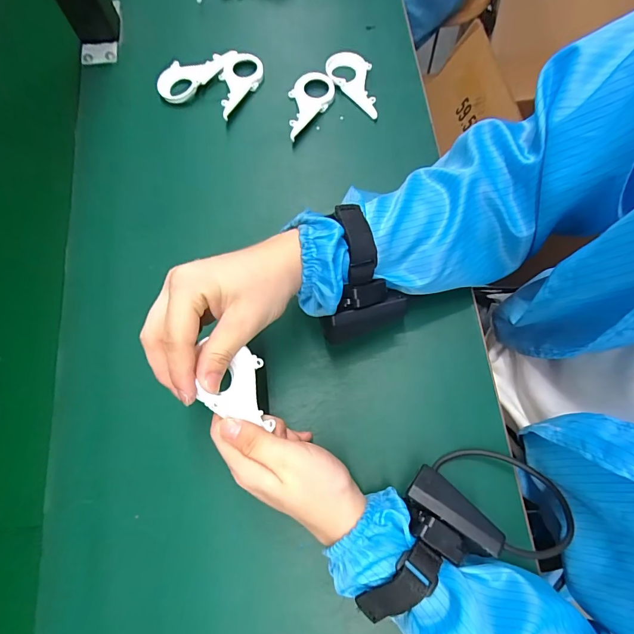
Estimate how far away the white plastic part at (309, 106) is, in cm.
41.6
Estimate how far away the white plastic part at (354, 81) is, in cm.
42.8
